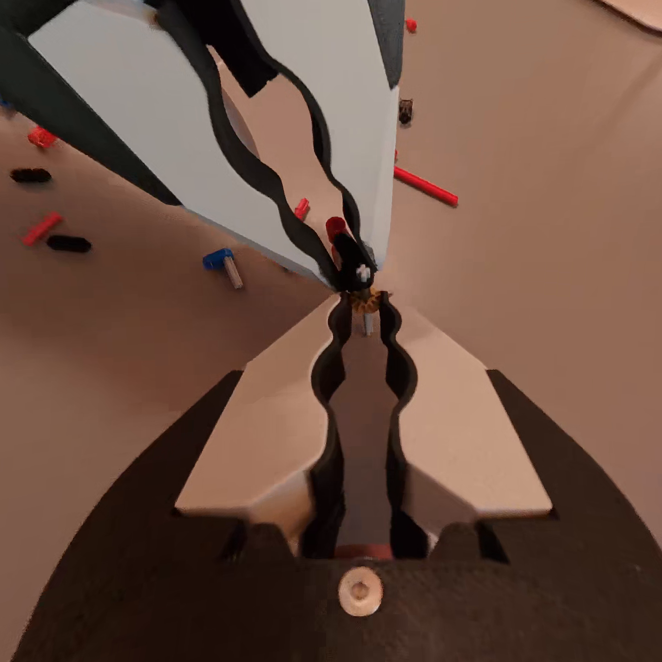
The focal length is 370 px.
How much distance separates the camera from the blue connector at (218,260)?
0.199 m
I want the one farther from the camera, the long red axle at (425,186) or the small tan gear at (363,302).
the long red axle
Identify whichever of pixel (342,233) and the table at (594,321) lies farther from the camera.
the table at (594,321)
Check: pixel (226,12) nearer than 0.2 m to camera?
yes
